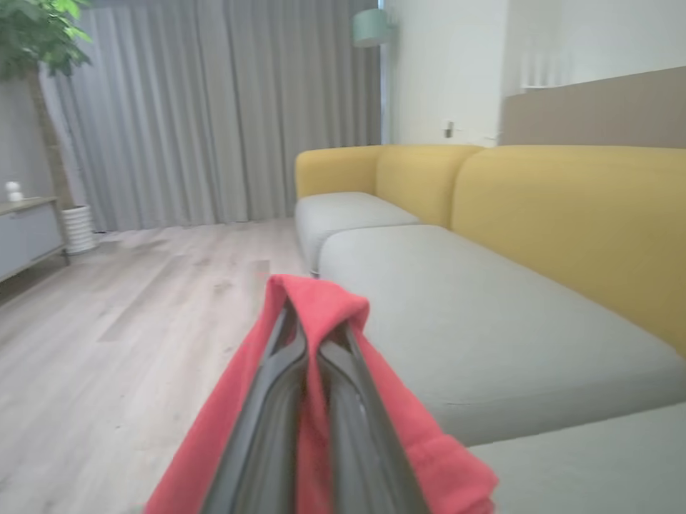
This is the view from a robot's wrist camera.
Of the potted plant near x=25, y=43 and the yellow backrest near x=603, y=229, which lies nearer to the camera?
The yellow backrest
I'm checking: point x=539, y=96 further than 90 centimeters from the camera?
Yes
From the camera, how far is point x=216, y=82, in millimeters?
3222 millimeters
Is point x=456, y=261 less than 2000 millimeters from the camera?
Yes
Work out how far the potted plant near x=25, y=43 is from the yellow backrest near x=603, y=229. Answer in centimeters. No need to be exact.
341 centimeters
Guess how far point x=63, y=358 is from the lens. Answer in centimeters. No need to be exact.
126 centimeters
